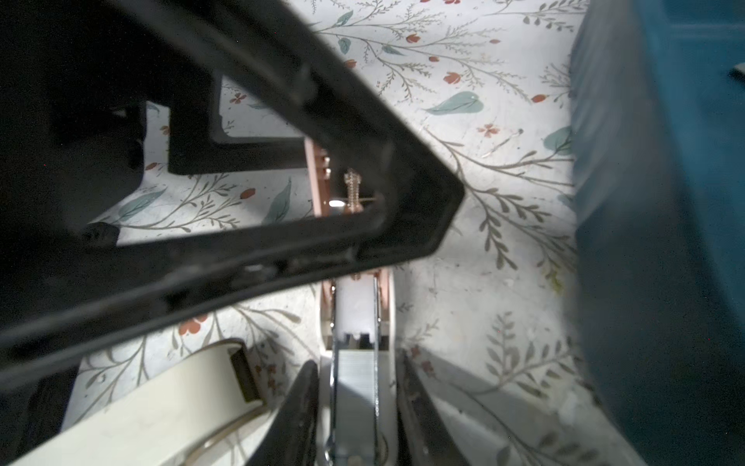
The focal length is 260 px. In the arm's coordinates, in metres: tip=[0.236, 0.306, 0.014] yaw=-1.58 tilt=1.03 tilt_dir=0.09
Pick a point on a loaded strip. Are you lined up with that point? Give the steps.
Loaded strip: pixel (354, 383)
Going straight down, the gripper lands at: (355, 376)
Offset right in the image: about 0.002 m
Offset up in the image: about -0.003 m
Image right, in the arm's axes = (cos(yaw), sin(yaw)) = (cos(-1.58), sin(-1.58)) = (-0.009, -1.000)
Image up, in the arm's axes = (-sin(yaw), cos(yaw)) = (1.000, -0.009)
Move = offset right * image right + offset up * image up = 0.002 * (-0.009, -1.000) + (-0.003) * (1.000, -0.009) = (-0.003, -0.002) m
Goal = tip + move = (0.236, 0.306) + (-0.003, -0.002) = (0.233, 0.304) m
Distance to move = sqrt((-0.003)^2 + (-0.002)^2) = 0.004 m
Lined up (within 0.02 m)? 0.004 < 0.02, so yes
